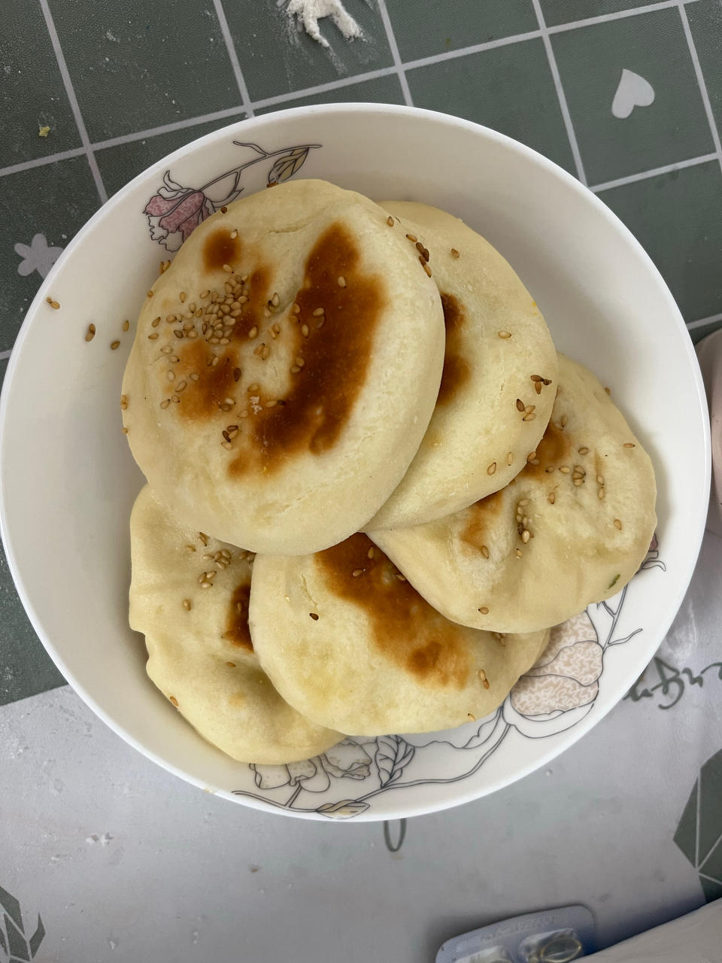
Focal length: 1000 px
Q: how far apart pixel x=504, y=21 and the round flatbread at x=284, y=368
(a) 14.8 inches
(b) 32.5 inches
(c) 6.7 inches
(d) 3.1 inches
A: (c)
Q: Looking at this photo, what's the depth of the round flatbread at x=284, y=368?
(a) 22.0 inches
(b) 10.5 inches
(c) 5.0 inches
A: (b)
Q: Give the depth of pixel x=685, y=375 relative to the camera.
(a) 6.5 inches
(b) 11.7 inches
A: (b)
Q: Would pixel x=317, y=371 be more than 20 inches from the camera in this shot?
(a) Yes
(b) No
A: (b)
